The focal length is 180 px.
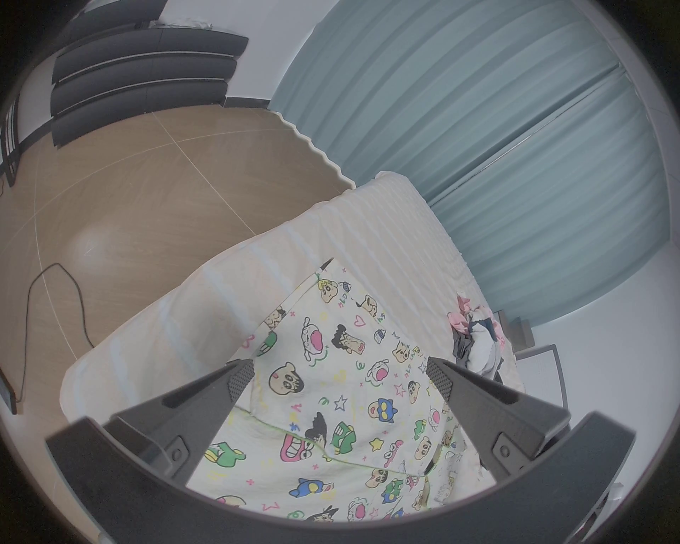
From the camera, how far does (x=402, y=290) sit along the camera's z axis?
45.1 centimetres

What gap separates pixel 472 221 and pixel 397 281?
1.191 metres

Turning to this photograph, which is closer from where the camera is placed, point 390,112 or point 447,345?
point 447,345

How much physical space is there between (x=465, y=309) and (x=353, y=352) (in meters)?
0.625

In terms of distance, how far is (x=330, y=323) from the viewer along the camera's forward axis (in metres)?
0.279

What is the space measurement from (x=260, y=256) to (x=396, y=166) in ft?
4.472

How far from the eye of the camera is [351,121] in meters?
1.178

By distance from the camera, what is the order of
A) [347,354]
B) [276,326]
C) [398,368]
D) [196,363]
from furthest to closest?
[398,368], [347,354], [276,326], [196,363]

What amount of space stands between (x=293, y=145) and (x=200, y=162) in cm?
79.2

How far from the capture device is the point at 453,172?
3.494ft

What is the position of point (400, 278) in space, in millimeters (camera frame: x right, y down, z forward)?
(158, 18, 466)

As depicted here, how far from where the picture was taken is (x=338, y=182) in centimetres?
140.0

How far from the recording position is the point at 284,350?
214mm

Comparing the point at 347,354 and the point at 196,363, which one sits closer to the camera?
the point at 196,363

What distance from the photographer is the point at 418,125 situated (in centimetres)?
100.2

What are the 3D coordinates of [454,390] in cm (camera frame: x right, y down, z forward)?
(5.1, 5.2, 6.4)

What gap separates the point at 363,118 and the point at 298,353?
1.573 m

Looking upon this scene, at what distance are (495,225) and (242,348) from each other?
1.635m

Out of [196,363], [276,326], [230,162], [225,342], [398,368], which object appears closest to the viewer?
[196,363]

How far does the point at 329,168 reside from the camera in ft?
4.667

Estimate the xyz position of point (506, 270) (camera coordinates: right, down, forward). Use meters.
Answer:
(1.419, -0.016, 1.224)

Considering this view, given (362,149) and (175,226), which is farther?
(362,149)

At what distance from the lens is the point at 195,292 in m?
0.183
